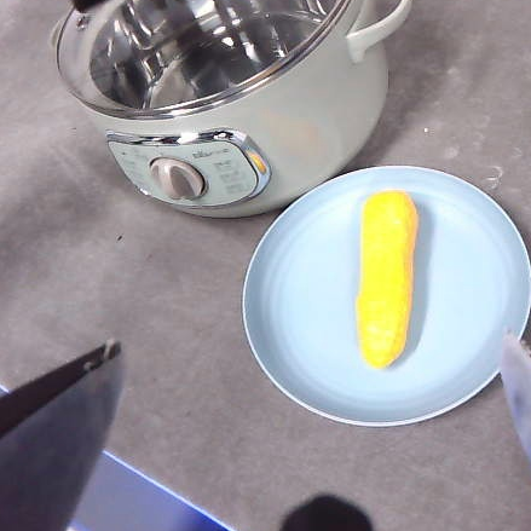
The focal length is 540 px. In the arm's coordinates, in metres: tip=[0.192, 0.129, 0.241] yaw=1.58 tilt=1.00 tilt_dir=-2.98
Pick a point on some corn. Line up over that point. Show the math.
Corn: at (387, 277)
Going straight down, the gripper lands at: (405, 520)
Error right in the image ≈ 0.004 m
Error up in the image ≈ 0.141 m
Image right, in the arm's axes = (cos(yaw), sin(yaw)) = (cos(1.58), sin(1.58)) = (-0.009, 1.000)
Image up, in the arm's axes = (-sin(yaw), cos(yaw)) = (-1.000, -0.009)
Move = error right · image right + error up · image up = 0.004 · (-0.009, 1.000) + 0.141 · (-1.000, -0.009) = (-0.141, 0.003) m
New position = tip + move = (0.192, 0.129) + (-0.141, 0.003) = (0.051, 0.132) m
Length of the move = √((-0.141)² + 0.003²) = 0.141 m
Lined up already (within 0.02 m)? 0.141 ≥ 0.02, so no
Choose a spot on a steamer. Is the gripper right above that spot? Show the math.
Steamer: at (309, 108)
Going straight down, the gripper lands at: (405, 520)
Error right in the image ≈ -0.037 m
Error up in the image ≈ 0.245 m
Image right, in the arm's axes = (cos(yaw), sin(yaw)) = (cos(1.58), sin(1.58)) = (-0.009, 1.000)
Image up, in the arm's axes = (-sin(yaw), cos(yaw)) = (-1.000, -0.009)
Move = error right · image right + error up · image up = -0.037 · (-0.009, 1.000) + 0.245 · (-1.000, -0.009) = (-0.245, -0.039) m
New position = tip + move = (0.192, 0.129) + (-0.245, -0.039) = (-0.053, 0.090) m
Length of the move = √((-0.245)² + (-0.039)²) = 0.248 m
Lined up (within 0.02 m)? 0.248 ≥ 0.02, so no
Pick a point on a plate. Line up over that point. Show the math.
Plate: at (466, 277)
Going straight down, the gripper lands at: (405, 520)
Error right in the image ≈ 0.057 m
Error up in the image ≈ 0.151 m
Image right, in the arm's axes = (cos(yaw), sin(yaw)) = (cos(1.58), sin(1.58)) = (-0.009, 1.000)
Image up, in the arm's axes = (-sin(yaw), cos(yaw)) = (-1.000, -0.009)
Move = error right · image right + error up · image up = 0.057 · (-0.009, 1.000) + 0.151 · (-1.000, -0.009) = (-0.152, 0.056) m
New position = tip + move = (0.192, 0.129) + (-0.152, 0.056) = (0.040, 0.185) m
Length of the move = √((-0.152)² + 0.056²) = 0.162 m
Lined up already (within 0.02 m)? 0.162 ≥ 0.02, so no
